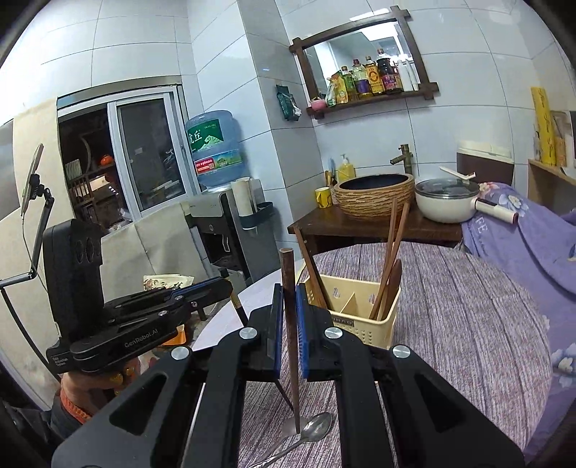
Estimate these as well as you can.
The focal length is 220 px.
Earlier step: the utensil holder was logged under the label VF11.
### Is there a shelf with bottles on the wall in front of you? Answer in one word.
Yes

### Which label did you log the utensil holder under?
VF11

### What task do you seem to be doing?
I seem to be moving a thin wooden stick to or from a cream-coloured holder on the table.

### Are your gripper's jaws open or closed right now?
Closed on a thin stick

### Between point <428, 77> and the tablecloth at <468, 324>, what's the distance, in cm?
112.3cm

